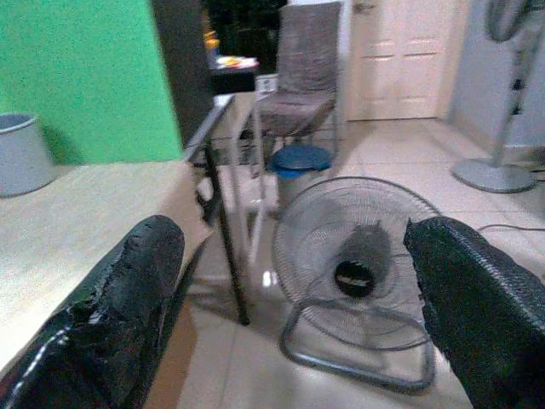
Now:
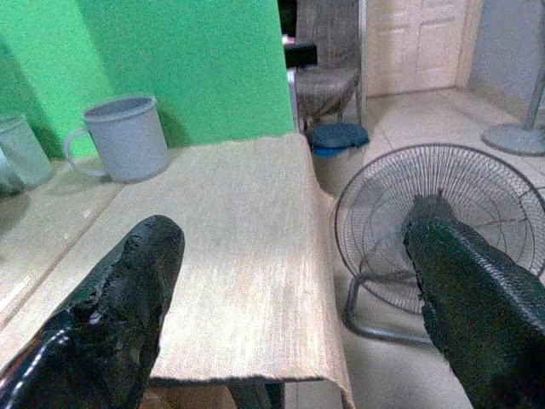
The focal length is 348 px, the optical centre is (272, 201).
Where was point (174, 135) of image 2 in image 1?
[67, 154]
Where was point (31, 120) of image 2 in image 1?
out of view
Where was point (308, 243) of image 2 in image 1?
hidden
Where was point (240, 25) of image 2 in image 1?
[118, 54]
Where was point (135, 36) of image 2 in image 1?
[21, 55]
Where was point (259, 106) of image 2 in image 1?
[144, 132]
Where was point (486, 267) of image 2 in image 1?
on the gripper
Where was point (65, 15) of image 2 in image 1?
out of view
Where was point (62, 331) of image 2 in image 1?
on the gripper
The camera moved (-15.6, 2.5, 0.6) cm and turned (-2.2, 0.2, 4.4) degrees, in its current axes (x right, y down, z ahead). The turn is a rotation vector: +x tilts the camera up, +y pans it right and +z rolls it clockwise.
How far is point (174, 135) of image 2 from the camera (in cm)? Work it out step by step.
Same point in image 1: (67, 154)
Lens distortion: small
Corrected for the turn = (67, 154) rotated by (2.2, -0.2, -4.4) degrees = (61, 156)
Parallax in x = 61 − 174 = -113 px
Pixels from centre = 61 − 272 = -211 px
Depth = (focal length × move right − pixels from centre × move ahead) / parallax = (348 × (-15.6) − (-211) × 0.6) / (-113) = (-5428.8 − (-126.6)) / (-113) = -5302.2 / (-113) = 46.9 cm
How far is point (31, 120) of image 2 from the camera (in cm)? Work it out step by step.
Same point in image 1: out of view, so can't triangulate
Estimated depth ≈ 47.1 cm
